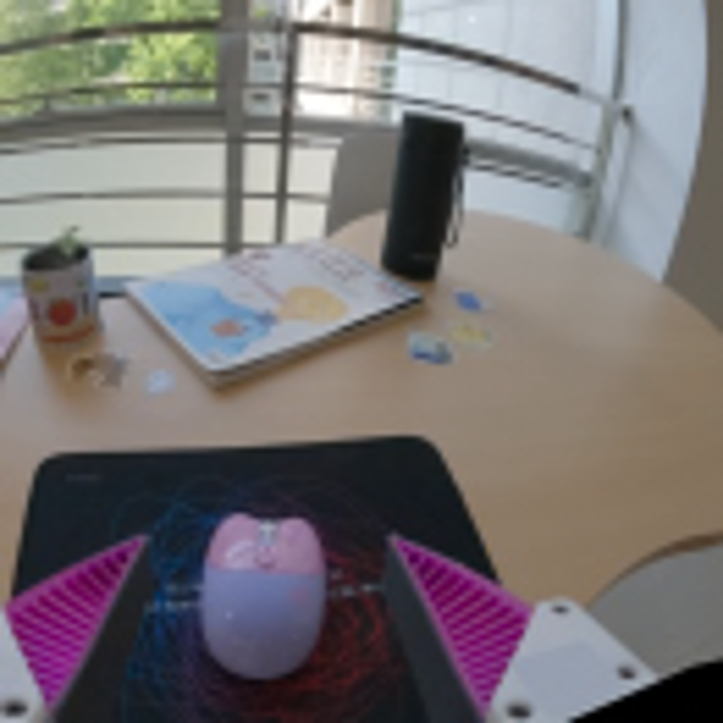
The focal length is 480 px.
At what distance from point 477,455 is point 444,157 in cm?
35.9

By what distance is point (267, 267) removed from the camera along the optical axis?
0.568 meters

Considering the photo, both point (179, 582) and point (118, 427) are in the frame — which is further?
point (118, 427)

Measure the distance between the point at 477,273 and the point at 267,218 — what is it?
4.043ft

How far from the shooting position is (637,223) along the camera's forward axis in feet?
5.472

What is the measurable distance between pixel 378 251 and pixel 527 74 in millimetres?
1360

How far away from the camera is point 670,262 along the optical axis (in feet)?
4.977

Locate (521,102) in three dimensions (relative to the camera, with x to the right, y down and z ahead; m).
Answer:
(0.702, -1.035, 1.682)

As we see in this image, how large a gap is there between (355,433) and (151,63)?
64.32 inches

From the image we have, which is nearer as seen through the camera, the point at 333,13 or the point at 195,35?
the point at 195,35

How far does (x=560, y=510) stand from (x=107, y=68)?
1829 mm

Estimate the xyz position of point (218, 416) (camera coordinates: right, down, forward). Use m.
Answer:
(-0.111, 0.043, 0.365)

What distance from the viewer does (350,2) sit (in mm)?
1460

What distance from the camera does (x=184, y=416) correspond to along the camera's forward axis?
358 mm

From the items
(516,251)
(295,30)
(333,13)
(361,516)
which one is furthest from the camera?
(333,13)

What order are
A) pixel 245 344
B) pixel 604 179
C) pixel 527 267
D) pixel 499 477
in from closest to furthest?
pixel 499 477
pixel 245 344
pixel 527 267
pixel 604 179

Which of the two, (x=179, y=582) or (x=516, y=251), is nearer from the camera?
(x=179, y=582)

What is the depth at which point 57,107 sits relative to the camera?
134.2 centimetres

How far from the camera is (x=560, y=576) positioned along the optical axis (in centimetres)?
29.3

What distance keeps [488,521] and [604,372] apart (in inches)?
11.93

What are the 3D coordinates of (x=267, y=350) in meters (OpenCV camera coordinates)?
(-0.083, -0.010, 0.428)

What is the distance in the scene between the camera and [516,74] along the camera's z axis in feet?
4.874

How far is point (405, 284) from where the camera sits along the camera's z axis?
0.614 metres
